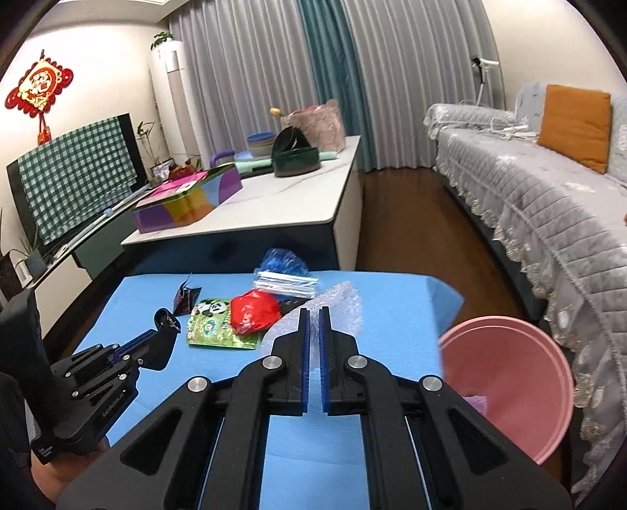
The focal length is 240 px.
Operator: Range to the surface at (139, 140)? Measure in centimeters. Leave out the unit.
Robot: 140
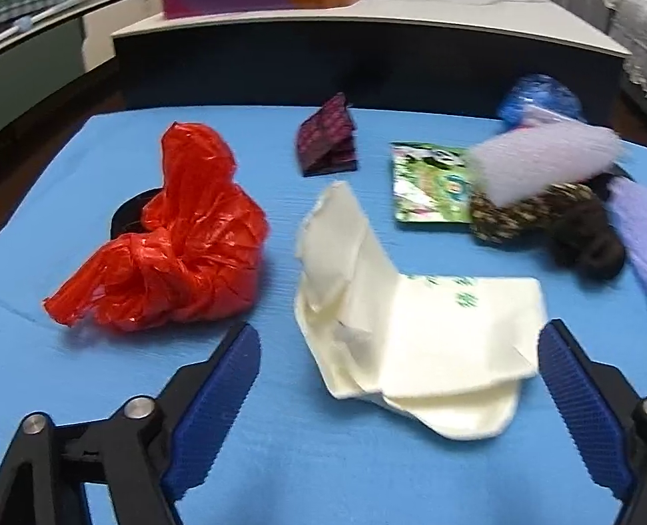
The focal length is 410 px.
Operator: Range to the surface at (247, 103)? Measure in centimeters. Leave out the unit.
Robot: 42
